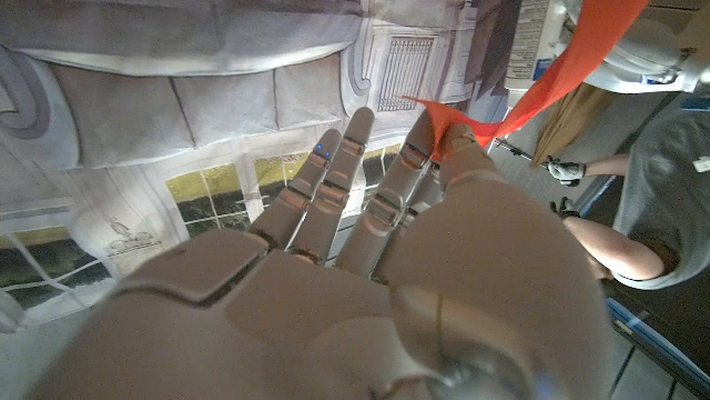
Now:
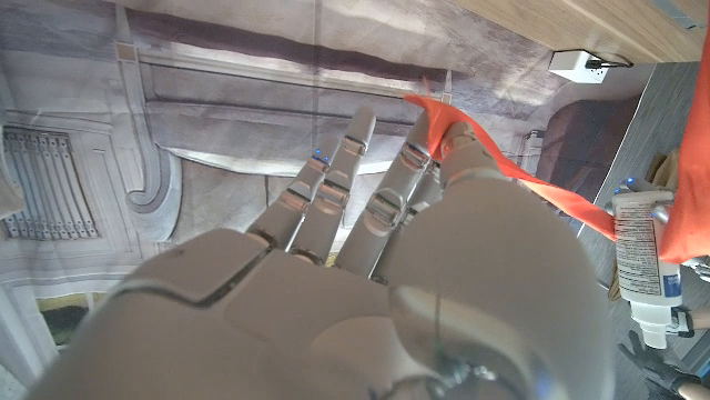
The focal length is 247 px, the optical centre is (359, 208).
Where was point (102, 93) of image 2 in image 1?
out of view
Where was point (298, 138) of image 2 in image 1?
[196, 24]
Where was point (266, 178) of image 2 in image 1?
[171, 80]
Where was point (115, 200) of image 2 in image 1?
out of view
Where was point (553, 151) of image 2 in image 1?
[488, 23]
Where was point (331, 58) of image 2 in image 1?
out of view
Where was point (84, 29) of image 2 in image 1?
out of view
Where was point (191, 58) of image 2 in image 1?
out of view
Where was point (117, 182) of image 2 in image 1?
out of view
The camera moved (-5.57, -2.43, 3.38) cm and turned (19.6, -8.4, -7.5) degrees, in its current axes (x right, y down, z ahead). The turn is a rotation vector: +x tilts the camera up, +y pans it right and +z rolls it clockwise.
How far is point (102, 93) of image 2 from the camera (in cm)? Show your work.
Match in image 1: out of view, so can't triangulate
Depth by eye ≈ 40.0 cm
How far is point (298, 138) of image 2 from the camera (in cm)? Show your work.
Match in image 1: (196, 24)
Lens distortion: small, but non-square pixels can throw off triangulation
Depth by eye ≈ 50.9 cm
